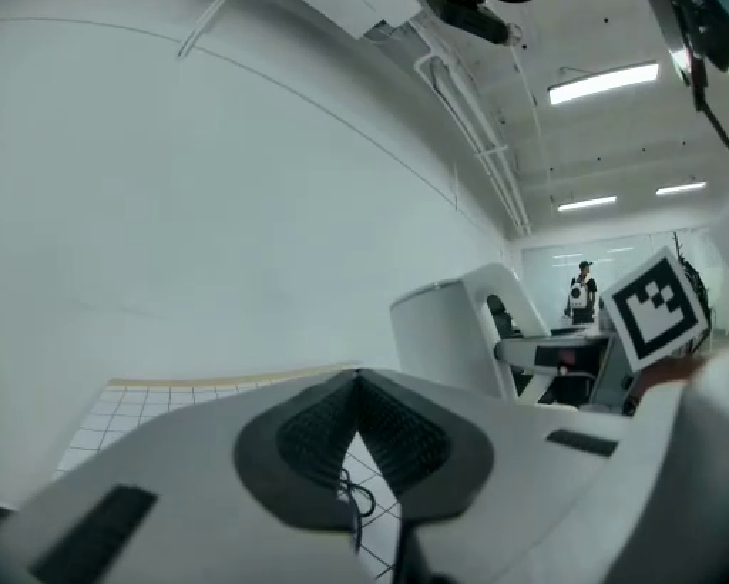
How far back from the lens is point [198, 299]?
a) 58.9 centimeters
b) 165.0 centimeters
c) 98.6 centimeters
a)
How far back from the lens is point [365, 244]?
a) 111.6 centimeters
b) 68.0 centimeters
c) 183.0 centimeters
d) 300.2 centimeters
a)
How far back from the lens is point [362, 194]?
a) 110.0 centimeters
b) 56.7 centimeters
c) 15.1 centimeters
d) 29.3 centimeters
a)
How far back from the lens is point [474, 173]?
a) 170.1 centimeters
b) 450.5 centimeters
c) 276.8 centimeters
c)
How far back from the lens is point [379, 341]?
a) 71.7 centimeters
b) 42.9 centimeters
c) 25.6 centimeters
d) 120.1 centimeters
d)
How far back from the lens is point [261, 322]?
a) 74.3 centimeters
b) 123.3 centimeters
a)
